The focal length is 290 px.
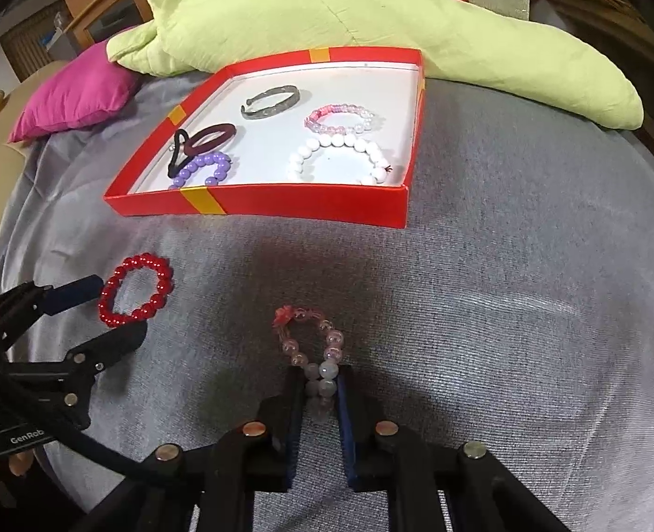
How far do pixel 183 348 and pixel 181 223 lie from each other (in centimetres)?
9.9

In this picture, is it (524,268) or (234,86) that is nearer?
(524,268)

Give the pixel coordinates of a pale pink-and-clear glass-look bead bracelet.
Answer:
[313,349]

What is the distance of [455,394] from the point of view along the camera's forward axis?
10.5cm

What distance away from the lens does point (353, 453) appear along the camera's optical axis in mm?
65

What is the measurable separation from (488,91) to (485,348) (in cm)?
30.6

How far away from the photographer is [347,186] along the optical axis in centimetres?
13.7

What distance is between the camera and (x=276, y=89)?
271mm

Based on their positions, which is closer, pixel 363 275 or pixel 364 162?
pixel 363 275

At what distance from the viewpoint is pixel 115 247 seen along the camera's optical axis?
0.200 meters

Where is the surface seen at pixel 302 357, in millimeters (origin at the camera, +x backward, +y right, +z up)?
(-122, -11, -41)

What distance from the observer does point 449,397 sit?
4.15 inches

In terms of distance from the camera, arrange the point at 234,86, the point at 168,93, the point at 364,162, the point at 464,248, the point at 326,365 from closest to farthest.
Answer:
the point at 326,365 → the point at 464,248 → the point at 364,162 → the point at 234,86 → the point at 168,93

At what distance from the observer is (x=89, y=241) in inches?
8.54

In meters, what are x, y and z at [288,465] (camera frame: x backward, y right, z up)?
(-0.062, -0.010, -0.053)

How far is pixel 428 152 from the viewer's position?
0.190 meters

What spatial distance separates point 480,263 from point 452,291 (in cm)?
2.5

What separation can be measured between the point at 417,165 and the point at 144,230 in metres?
0.217
